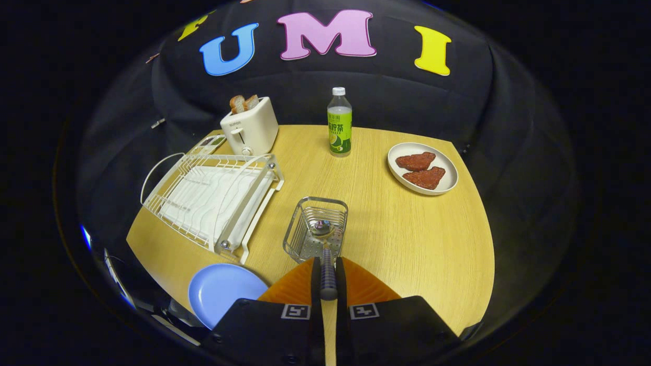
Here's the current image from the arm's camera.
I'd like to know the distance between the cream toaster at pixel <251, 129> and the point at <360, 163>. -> Around 309 mm.
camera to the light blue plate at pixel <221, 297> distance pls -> 193 mm, roughly.
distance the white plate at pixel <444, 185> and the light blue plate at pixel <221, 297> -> About 549 mm.
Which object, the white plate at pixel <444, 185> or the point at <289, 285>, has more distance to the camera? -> The white plate at pixel <444, 185> is more distant.
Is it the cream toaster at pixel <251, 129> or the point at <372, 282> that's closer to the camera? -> The point at <372, 282> is in front.
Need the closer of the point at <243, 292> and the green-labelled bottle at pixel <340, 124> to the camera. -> That's the point at <243, 292>.
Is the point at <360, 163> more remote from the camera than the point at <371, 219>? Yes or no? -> yes
